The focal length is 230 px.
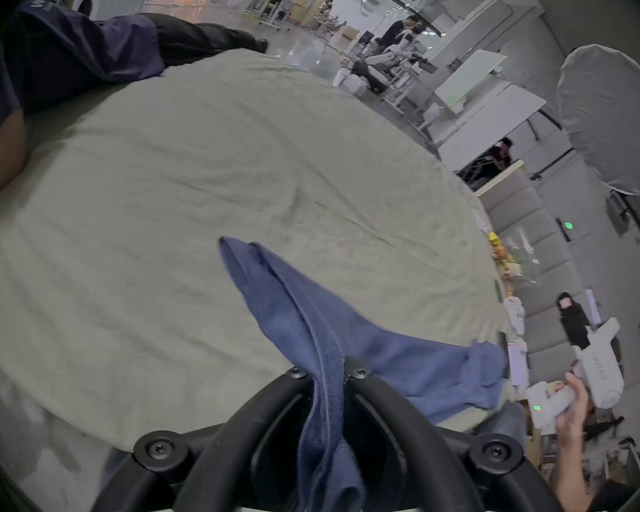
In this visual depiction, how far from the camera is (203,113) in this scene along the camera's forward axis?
1.160 feet

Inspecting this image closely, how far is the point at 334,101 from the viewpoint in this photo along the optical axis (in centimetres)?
69.8

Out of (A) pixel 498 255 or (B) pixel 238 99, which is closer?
(B) pixel 238 99

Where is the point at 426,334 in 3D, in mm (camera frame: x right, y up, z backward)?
(204, -151, -390)

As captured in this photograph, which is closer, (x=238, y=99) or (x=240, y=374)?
(x=240, y=374)

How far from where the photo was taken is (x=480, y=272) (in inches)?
26.41

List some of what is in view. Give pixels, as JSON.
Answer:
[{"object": "blue short-sleeved shirt", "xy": [319, 325]}]

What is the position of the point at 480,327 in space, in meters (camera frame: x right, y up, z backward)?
(0.456, -0.203, -0.519)

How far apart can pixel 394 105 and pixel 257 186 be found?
3.987m

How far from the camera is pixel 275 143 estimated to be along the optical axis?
0.411 m

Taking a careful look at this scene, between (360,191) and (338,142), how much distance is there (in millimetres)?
173

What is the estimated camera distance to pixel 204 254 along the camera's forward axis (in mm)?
251

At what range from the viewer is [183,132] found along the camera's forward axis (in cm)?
31.1

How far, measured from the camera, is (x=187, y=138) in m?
0.310

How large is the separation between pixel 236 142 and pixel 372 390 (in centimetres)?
41.8

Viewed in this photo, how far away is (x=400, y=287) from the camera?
0.404m

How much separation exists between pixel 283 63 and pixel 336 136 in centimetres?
52.8

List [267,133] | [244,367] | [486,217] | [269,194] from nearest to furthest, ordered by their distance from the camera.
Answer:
1. [244,367]
2. [269,194]
3. [267,133]
4. [486,217]
